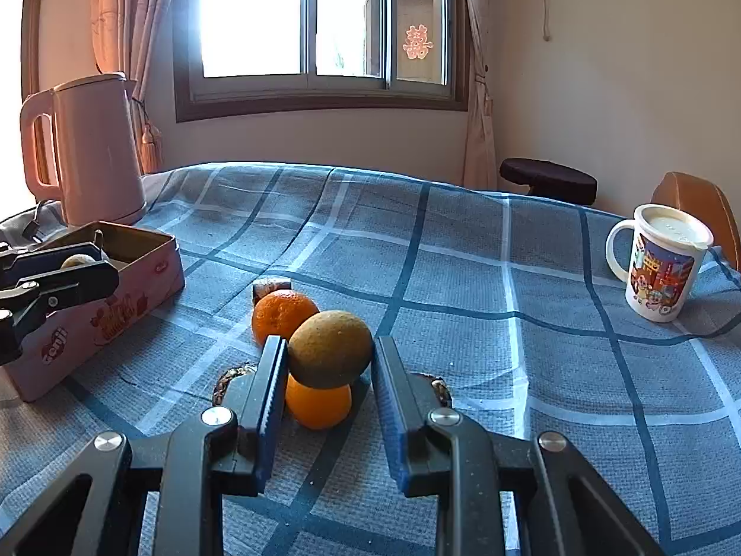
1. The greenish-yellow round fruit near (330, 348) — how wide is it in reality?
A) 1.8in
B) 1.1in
B
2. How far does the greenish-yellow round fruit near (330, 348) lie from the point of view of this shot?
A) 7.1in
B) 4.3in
B
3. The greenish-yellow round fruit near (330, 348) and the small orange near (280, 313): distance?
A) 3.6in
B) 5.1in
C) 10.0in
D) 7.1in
B
